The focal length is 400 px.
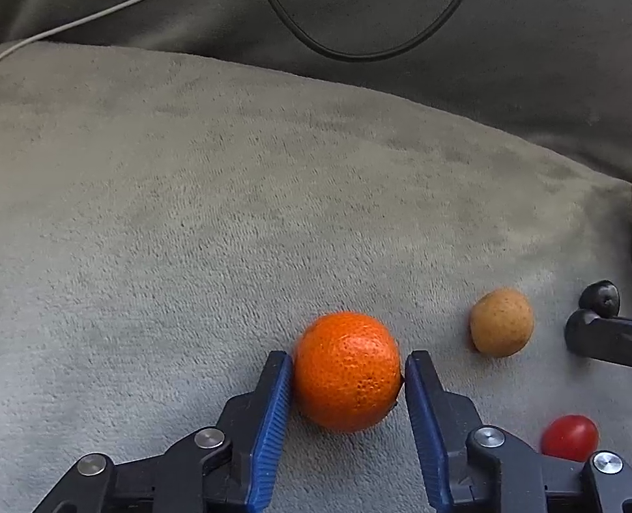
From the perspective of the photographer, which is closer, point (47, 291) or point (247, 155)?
point (47, 291)

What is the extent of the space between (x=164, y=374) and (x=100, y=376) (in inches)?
0.85

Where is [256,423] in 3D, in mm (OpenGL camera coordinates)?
(-14, -37, -83)

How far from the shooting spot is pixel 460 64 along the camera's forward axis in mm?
218

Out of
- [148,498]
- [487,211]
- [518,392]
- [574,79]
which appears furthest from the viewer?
[574,79]

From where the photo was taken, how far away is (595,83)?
0.218 metres

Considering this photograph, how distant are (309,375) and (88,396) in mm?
70

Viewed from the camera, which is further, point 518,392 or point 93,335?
point 518,392

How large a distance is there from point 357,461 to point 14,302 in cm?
12.9

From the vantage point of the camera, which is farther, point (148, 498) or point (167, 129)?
point (167, 129)

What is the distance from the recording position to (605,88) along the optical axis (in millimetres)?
221

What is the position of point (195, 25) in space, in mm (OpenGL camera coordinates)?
(-68, 125, -185)

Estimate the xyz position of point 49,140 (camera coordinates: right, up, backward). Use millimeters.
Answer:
(-114, 49, -138)

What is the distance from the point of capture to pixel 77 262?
12.2cm

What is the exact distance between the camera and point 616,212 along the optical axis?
0.793 feet

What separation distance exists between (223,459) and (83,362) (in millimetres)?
65

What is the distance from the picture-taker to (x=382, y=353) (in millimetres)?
109

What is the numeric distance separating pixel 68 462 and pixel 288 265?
4.07 inches

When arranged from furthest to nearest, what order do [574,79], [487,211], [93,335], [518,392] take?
[574,79]
[487,211]
[518,392]
[93,335]

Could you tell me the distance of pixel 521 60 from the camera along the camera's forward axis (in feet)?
0.693

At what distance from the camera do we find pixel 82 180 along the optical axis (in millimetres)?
135

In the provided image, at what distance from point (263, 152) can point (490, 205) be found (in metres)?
0.119

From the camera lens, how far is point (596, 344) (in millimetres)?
150
